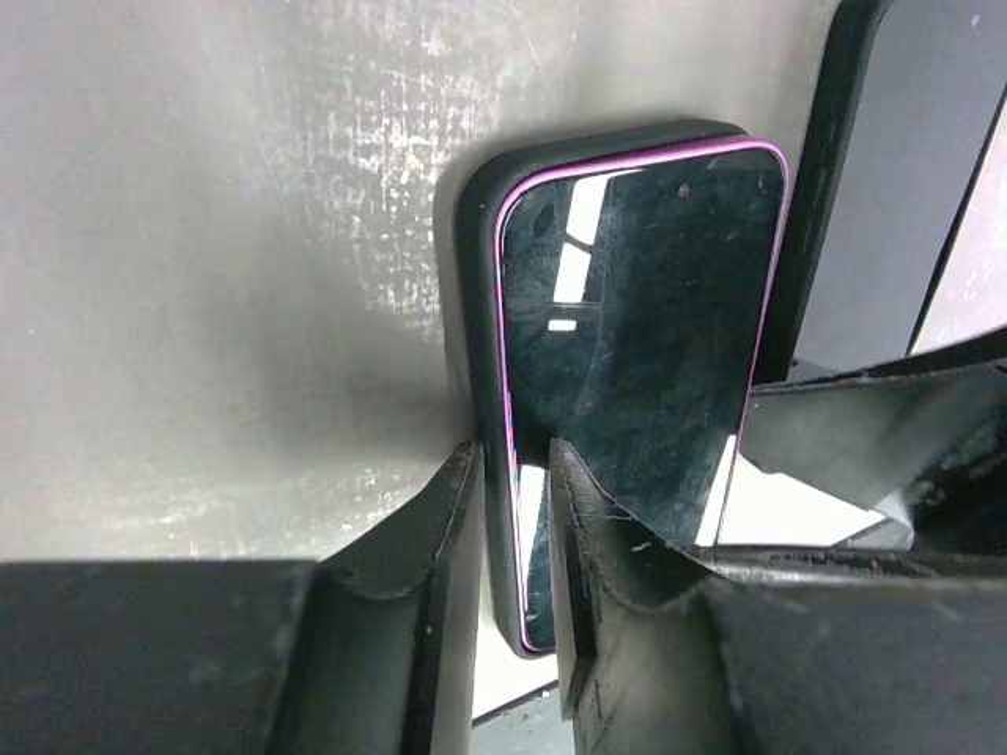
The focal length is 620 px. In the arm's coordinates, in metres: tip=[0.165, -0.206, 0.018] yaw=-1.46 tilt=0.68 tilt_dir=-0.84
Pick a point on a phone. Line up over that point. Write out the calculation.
Phone: pixel (617, 252)
Spot straight below the gripper: (515, 457)
Offset right in the picture ≈ 0.021 m
Offset up in the picture ≈ 0.049 m
Picture right, in the arm's axes = (cos(yaw), sin(yaw)) = (cos(-1.46), sin(-1.46)) = (0.111, -0.994)
Picture up, in the arm's axes = (-sin(yaw), cos(yaw)) = (0.994, 0.111)
Move = offset right × picture right + offset up × picture up = 0.021 × (0.111, -0.994) + 0.049 × (0.994, 0.111) = (0.051, -0.015) m
Target = tip + move = (0.165, -0.206) + (0.051, -0.015) = (0.216, -0.221) m
Distance to move = √(0.051² + (-0.015)²) = 0.053 m
Already lined up (within 0.02 m)? 0.053 ≥ 0.02, so no
